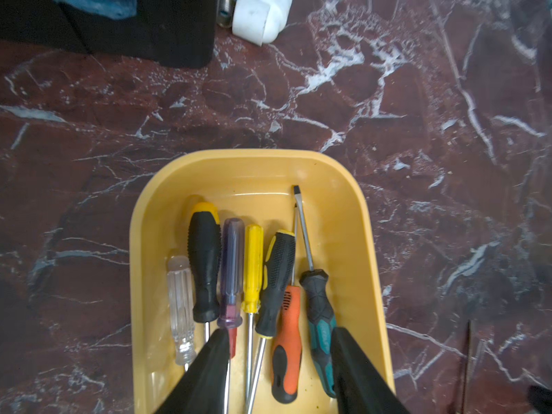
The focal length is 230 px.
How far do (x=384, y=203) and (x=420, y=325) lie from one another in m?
0.136

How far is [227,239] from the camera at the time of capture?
194 mm

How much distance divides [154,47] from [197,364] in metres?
0.218

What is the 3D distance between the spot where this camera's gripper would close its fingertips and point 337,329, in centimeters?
2.4

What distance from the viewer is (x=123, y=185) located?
0.193 m

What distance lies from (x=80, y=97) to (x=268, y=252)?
7.74 inches

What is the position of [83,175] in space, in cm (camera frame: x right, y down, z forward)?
(-15.3, -2.3, 18.6)

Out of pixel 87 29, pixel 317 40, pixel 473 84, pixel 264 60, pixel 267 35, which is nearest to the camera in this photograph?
pixel 87 29

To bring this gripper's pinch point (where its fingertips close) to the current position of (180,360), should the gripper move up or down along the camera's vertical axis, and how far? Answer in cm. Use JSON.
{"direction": "down", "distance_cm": 5.9}

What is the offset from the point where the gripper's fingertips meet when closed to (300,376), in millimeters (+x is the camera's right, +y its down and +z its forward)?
(21, 95, 116)

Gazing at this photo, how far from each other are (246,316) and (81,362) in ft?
0.397

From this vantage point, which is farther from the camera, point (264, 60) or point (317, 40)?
point (317, 40)

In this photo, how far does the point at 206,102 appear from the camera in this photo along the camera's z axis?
0.732 feet

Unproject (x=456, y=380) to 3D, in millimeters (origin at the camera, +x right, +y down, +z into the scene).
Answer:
(210, 189, 267)

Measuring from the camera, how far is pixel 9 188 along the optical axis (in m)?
0.171

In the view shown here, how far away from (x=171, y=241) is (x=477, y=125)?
439mm

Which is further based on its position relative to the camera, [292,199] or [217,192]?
[292,199]

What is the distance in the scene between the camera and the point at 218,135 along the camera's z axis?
0.730 feet

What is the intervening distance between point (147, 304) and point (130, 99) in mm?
164

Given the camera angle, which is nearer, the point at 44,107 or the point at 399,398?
the point at 44,107

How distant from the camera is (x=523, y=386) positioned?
0.298 metres

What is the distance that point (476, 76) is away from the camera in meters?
0.358

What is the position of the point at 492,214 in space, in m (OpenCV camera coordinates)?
(0.309, 0.009, 0.326)

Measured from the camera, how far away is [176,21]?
164mm

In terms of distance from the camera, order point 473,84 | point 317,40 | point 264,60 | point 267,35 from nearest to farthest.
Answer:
point 267,35 → point 264,60 → point 317,40 → point 473,84

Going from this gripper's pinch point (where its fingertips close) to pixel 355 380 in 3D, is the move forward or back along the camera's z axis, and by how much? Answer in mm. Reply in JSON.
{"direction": "back", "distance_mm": 29}

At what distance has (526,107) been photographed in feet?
1.277
